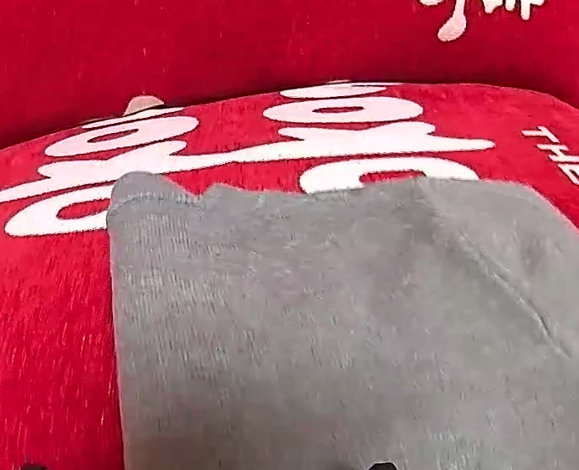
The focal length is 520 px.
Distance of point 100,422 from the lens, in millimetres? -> Close to 190 millimetres.
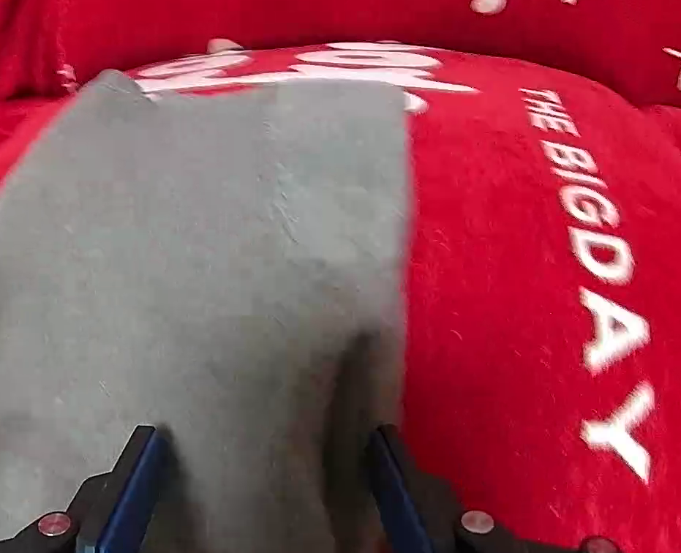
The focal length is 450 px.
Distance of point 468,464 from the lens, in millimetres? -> Close to 144 millimetres.
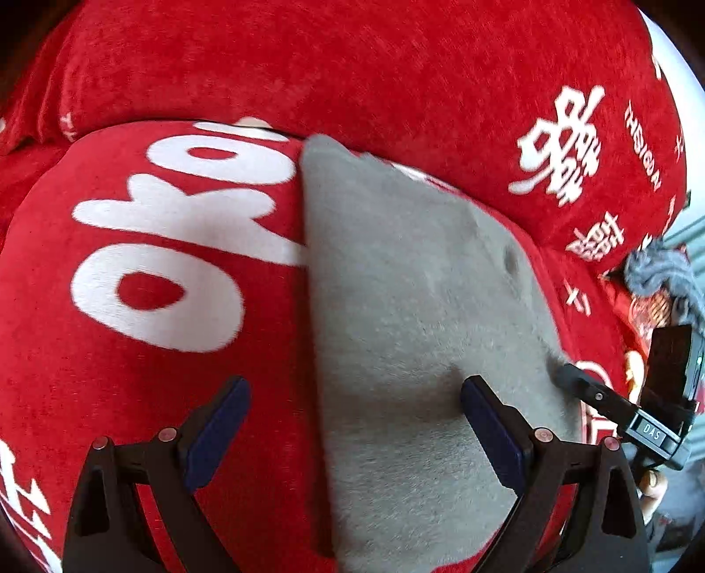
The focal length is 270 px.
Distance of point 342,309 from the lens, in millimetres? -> Close to 131 millimetres.
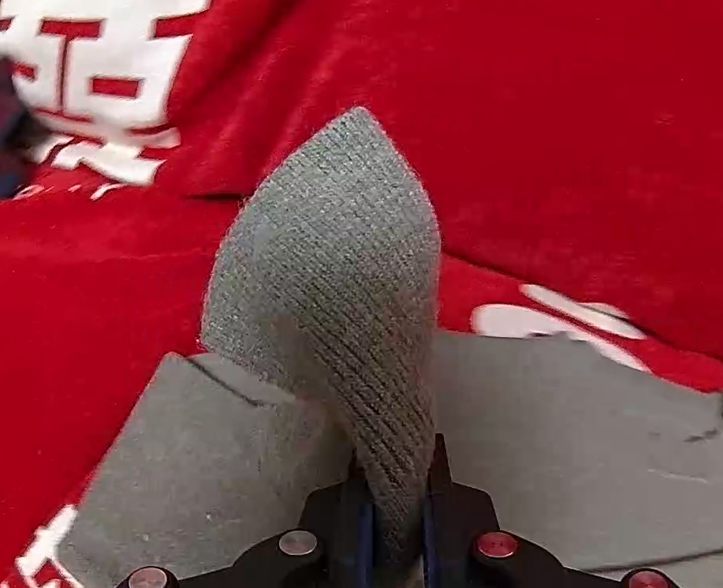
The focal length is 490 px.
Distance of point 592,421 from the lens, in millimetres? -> Close to 263 millimetres.
